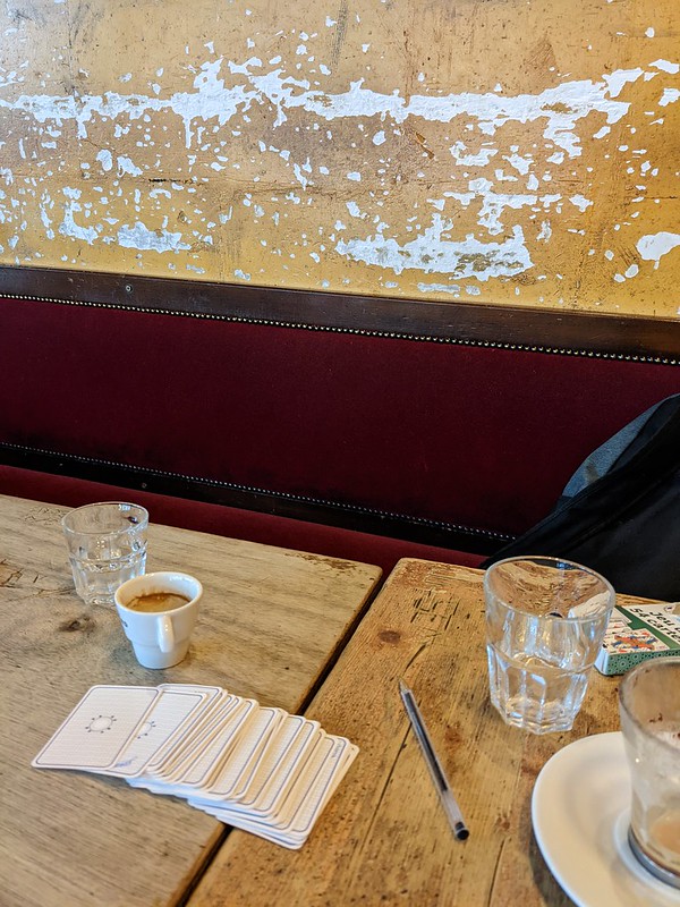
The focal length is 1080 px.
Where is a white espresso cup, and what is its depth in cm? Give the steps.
Location: (156, 618)
Opposite edges: (155, 667), (163, 571)
Apparent size = √((163 − 155)² + (667 − 571)²) = 96 px
Actual size ≈ 6.3 cm
Distance = focal length × actual size / apparent size = 1080 × 6.3 / 96 = 70.9 cm
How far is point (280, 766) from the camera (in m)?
0.63
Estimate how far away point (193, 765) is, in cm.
62.1
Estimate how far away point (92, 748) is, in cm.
63.8
